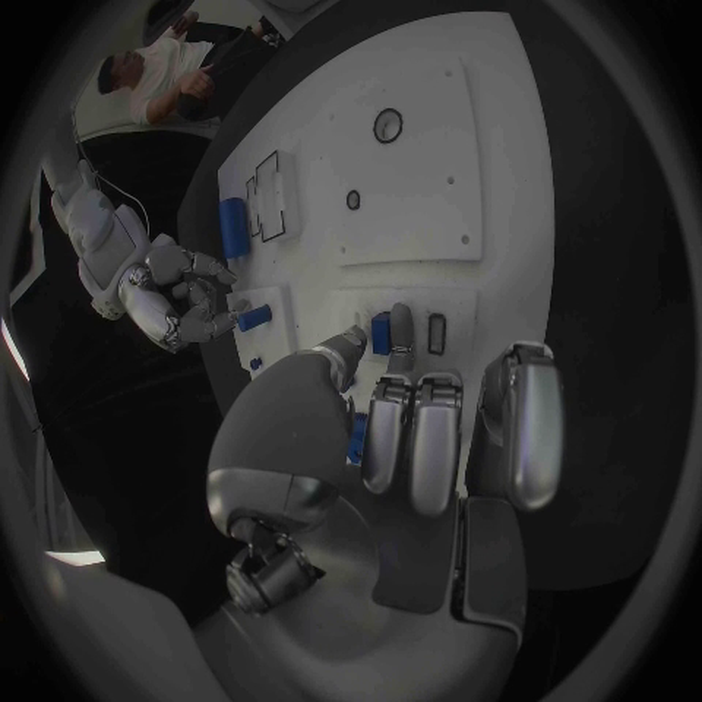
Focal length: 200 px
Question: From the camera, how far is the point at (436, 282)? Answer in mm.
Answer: 129 mm.

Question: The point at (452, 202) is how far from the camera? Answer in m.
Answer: 0.100 m.

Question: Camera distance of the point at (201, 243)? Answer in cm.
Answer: 33.8 cm.

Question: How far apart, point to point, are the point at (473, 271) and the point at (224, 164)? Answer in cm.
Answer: 34.9 cm.

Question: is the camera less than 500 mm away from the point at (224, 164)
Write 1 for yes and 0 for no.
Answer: 1

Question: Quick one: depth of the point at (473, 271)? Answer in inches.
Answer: 4.4 in.

